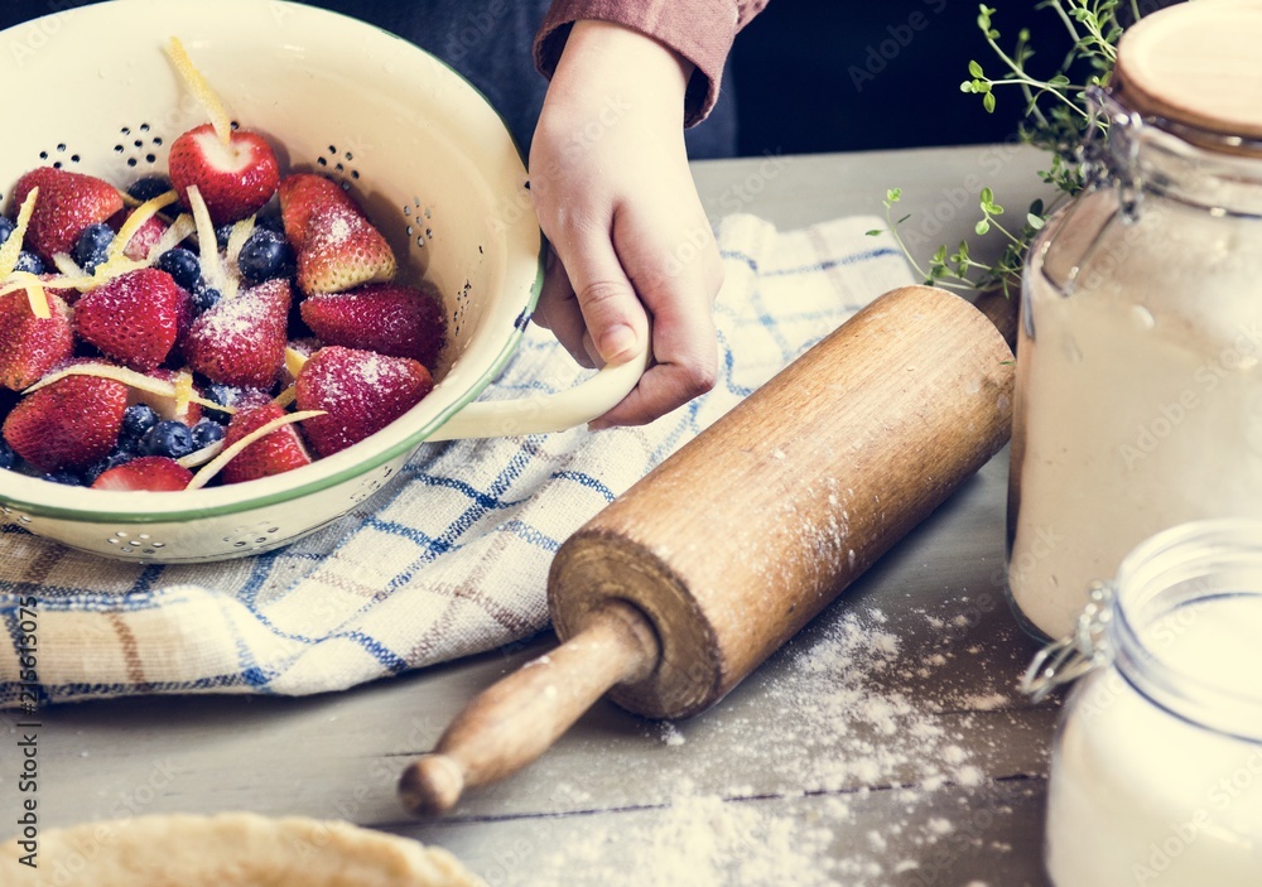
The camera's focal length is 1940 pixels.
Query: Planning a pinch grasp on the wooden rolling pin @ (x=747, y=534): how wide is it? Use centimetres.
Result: 7.0 centimetres.
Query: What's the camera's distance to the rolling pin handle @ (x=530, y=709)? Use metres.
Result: 0.582 metres.
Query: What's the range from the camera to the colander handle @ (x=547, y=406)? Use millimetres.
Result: 645 millimetres.
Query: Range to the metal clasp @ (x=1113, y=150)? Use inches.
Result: 22.4 inches.
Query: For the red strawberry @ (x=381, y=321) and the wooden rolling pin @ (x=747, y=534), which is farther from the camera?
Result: The red strawberry.
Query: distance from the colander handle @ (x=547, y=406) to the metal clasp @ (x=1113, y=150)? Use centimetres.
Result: 20.0 centimetres.
